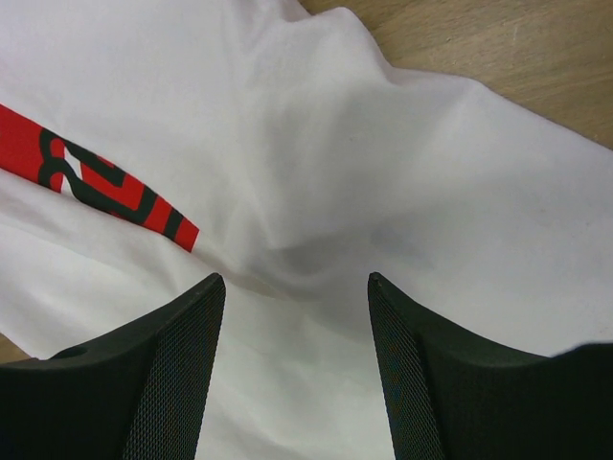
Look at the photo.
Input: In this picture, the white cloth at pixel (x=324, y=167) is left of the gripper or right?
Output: Right
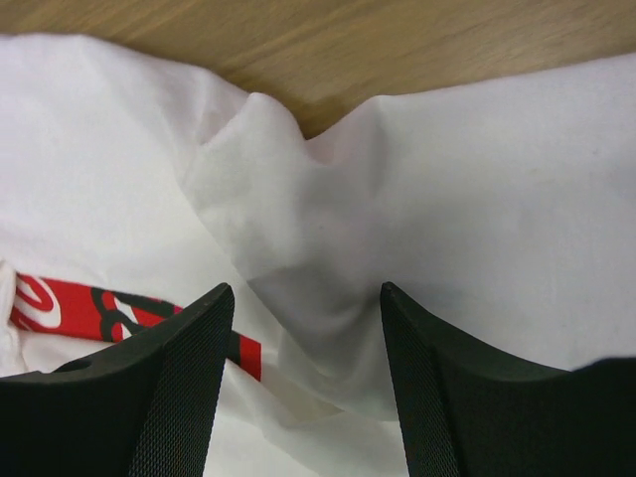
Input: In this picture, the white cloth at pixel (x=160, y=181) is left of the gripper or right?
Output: Left
